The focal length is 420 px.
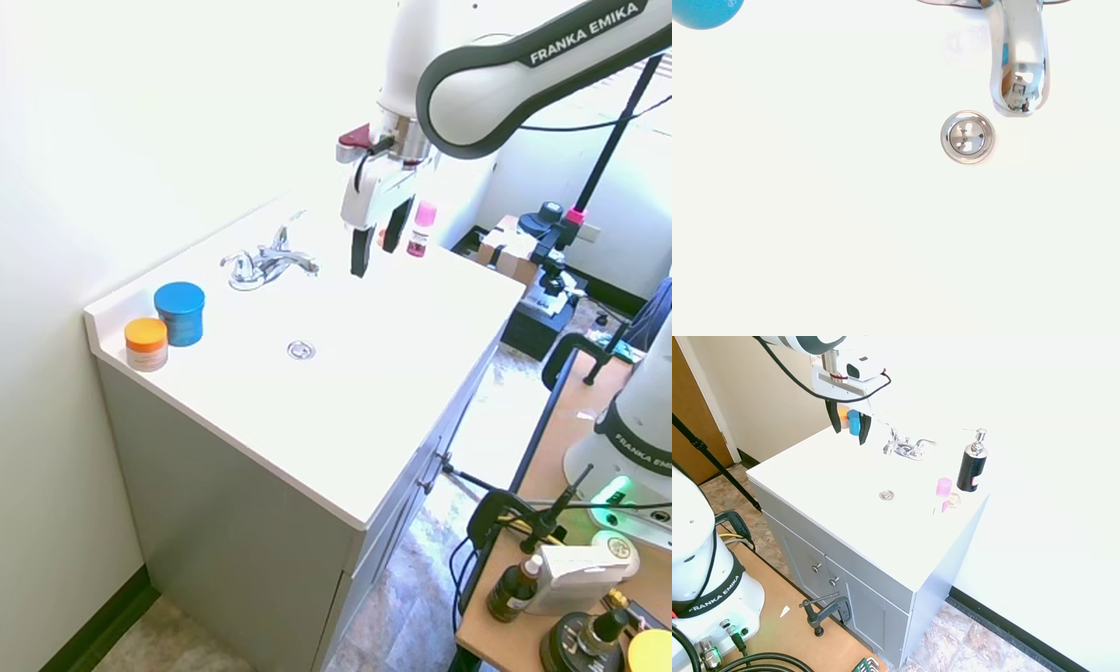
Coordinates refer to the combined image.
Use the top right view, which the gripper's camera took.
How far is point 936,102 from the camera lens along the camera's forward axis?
0.453 metres

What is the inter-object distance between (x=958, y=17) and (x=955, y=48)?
0.112ft

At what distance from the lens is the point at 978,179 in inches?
17.55

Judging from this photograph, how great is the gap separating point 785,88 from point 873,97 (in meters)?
0.096

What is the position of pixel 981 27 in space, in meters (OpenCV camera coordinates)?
(0.087, -0.155, 0.458)

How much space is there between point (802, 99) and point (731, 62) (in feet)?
0.286

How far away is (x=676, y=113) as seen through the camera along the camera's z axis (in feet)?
1.500

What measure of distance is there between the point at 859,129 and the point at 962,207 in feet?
0.453

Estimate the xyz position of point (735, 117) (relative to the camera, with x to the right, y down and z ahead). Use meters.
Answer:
(-0.180, -0.057, 0.456)

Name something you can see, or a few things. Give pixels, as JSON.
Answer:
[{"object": "round drain", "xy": [967, 137]}, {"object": "spout", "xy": [1016, 63]}]

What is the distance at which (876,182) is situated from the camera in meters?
0.448

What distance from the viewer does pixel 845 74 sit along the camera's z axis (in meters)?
0.457

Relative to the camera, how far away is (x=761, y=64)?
0.460m

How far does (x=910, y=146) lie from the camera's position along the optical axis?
450mm

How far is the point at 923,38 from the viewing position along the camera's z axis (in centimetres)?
45.8
